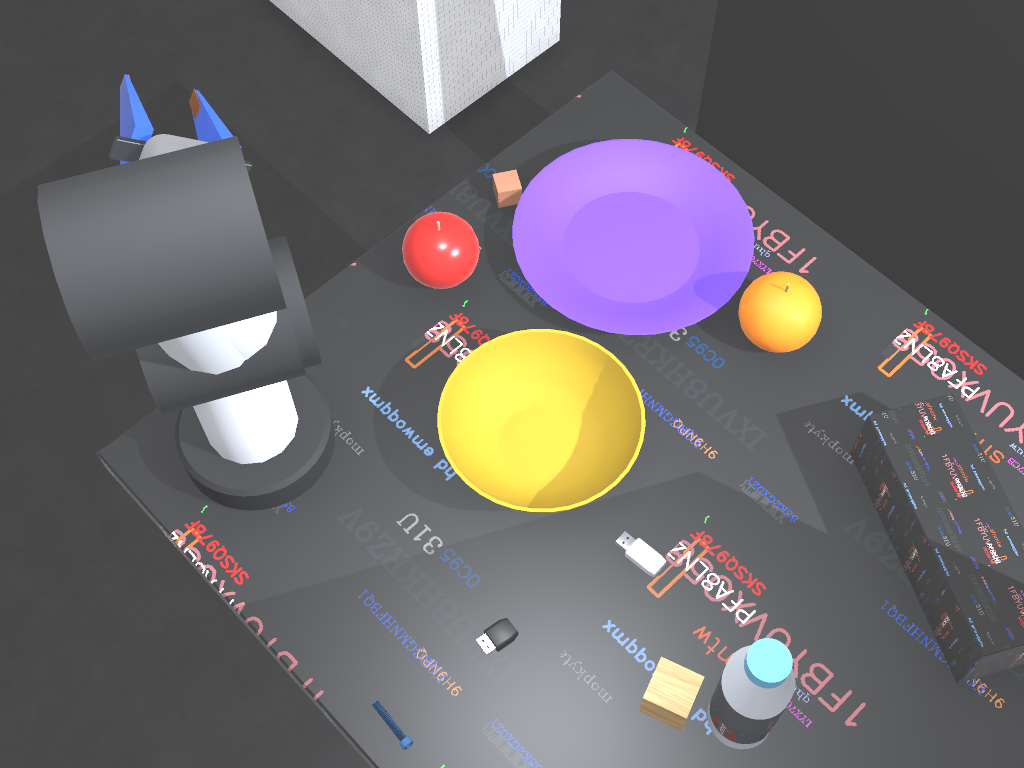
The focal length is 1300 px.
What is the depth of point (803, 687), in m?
0.981
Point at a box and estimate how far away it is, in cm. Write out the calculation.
Location: (949, 530)
Endpoints: (898, 408), (1018, 665)
Apparent size = √((1018 − 898)² + (665 − 408)²) = 284 px
Actual size ≈ 21.0 cm
Distance = focal length × actual size / apparent size = 1300 × 21.0 / 284 = 96.1 cm
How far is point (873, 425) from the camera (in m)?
1.016
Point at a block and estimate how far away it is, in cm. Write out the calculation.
Location: (671, 693)
Endpoints: (659, 720), (683, 667)
Apparent size = √((683 − 659)² + (720 − 667)²) = 58 px
Actual size ≈ 4.3 cm
Distance = focal length × actual size / apparent size = 1300 × 4.3 / 58 = 96.4 cm
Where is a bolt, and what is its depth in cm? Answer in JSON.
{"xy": [393, 726], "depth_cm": 96.2}
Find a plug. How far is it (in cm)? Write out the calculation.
Location: (641, 554)
Endpoints: (620, 537), (660, 569)
Apparent size = √((660 − 620)² + (569 − 537)²) = 51 px
Actual size ≈ 4.1 cm
Distance = focal length × actual size / apparent size = 1300 × 4.1 / 51 = 104.5 cm
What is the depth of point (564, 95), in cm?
216.2
